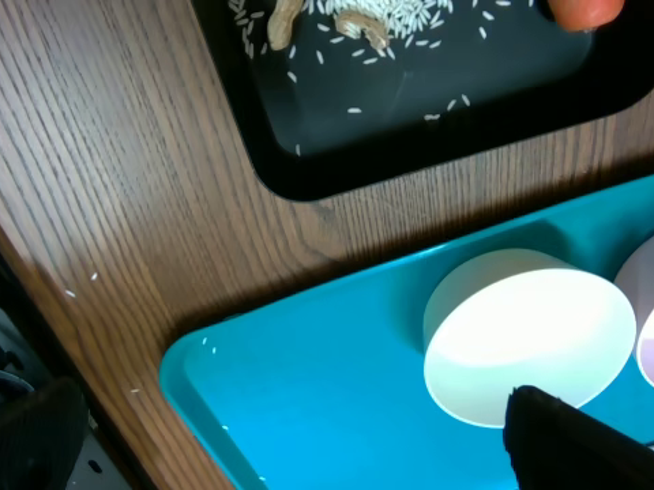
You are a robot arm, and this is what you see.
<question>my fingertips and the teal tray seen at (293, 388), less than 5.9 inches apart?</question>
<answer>nope</answer>
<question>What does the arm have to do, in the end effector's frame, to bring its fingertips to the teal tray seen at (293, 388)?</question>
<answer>left 0.1 inches; down 6.6 inches; forward 7.0 inches</answer>
